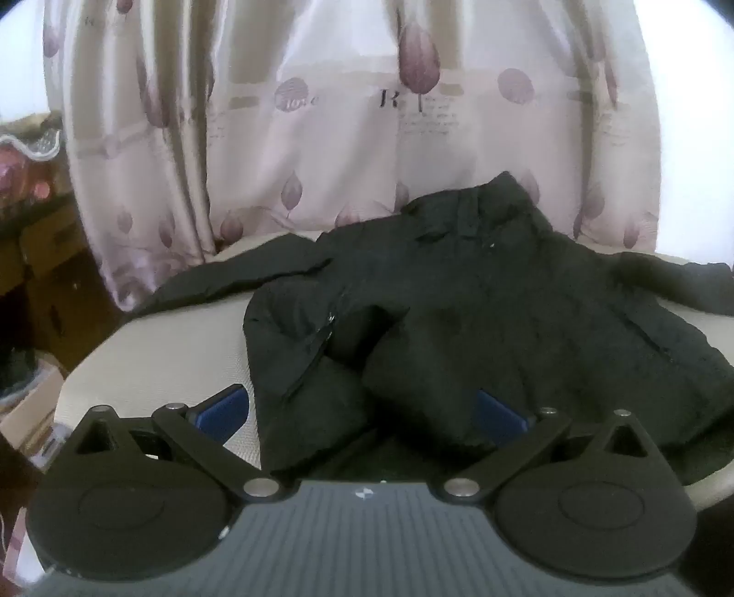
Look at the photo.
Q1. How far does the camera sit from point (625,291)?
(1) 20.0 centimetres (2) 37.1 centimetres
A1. (2)

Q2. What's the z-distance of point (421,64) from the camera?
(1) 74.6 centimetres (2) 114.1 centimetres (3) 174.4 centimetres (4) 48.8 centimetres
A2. (4)

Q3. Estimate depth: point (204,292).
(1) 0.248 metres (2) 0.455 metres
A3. (2)

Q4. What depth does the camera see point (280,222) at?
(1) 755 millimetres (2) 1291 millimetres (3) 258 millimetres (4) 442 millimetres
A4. (1)

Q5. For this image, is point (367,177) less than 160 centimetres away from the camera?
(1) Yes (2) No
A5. (1)

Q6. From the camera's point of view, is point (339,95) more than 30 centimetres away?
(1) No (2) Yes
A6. (2)

